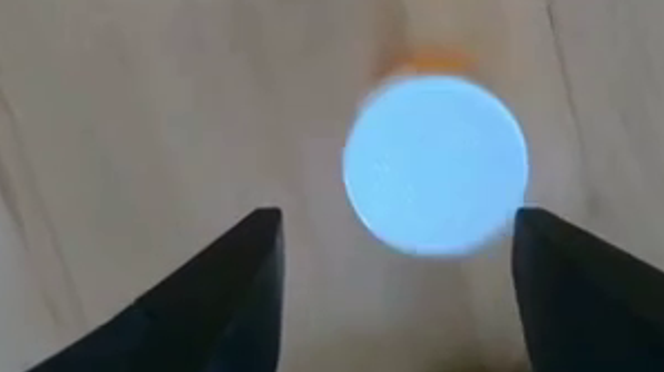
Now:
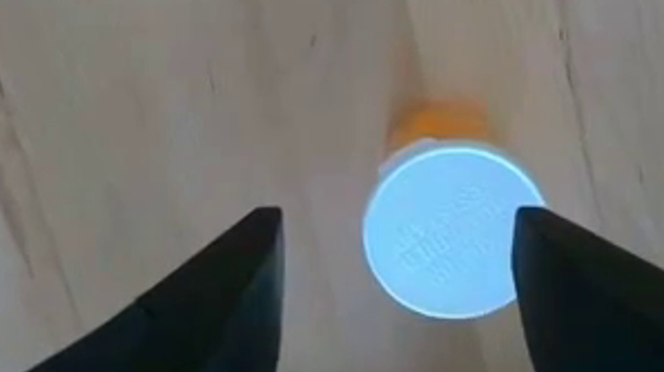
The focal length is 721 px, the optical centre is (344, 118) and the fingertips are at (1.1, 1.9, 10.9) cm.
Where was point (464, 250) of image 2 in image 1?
[449, 186]
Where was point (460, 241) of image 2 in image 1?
[444, 177]
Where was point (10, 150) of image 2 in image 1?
out of view
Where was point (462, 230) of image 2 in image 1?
[446, 165]
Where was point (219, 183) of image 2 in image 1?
[207, 143]
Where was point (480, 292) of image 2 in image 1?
[464, 231]
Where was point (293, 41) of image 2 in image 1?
out of view
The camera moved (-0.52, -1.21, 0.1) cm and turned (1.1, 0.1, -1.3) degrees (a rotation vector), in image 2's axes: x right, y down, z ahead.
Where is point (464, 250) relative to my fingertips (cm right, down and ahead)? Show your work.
Match in image 1: (449, 186)
Lens distortion: small
Corrected for the turn = (449, 186) rotated by (-1.1, -0.1, 1.3) degrees = (446, 202)
Shift in y = 202 - 250 = -48 px
Pixels from centre = 202 - 118 = 84 px
Depth = (focal length × move down - pixels from centre × move ahead) / shift = (721 × (-1.21) - 84 × 0.1) / (-48) = (-872.41 - 8.4) / (-48) = -880.81 / (-48) = 18.4 cm
Right of the camera = (x - centre x) × depth / focal length = (464 - 344) × 18.4 / 721 = 3.1 cm
Down from the camera = (y - centre y) × depth / focal length = (250 - 118) × 18.4 / 721 = 3.4 cm
Offset = (right, down, depth) - fingertips = (3.1, 3.4, 18.4) - (1.1, 1.9, 10.9) = (2.0, 1.5, 7.5) cm
Between the fingers? no
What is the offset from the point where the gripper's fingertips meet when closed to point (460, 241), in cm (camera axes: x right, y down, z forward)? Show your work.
Match in image 1: (444, 177)
Lens distortion: small
Corrected for the turn = (444, 177) rotated by (-1.1, -0.1, 1.3) degrees = (441, 193)
Shift in y = 193 - 241 = -48 px
Pixels from centre = 193 - 118 = 75 px
Depth = (focal length × move down - pixels from centre × move ahead) / shift = (721 × (-1.21) - 75 × 0.1) / (-48) = (-872.41 - 7.5) / (-48) = -879.91 / (-48) = 18.3 cm
Right of the camera = (x - centre x) × depth / focal length = (460 - 344) × 18.3 / 721 = 2.9 cm
Down from the camera = (y - centre y) × depth / focal length = (241 - 118) × 18.3 / 721 = 3.1 cm
Offset = (right, down, depth) - fingertips = (2.9, 3.1, 18.3) - (1.1, 1.9, 10.9) = (1.8, 1.2, 7.4) cm
Between the fingers? no
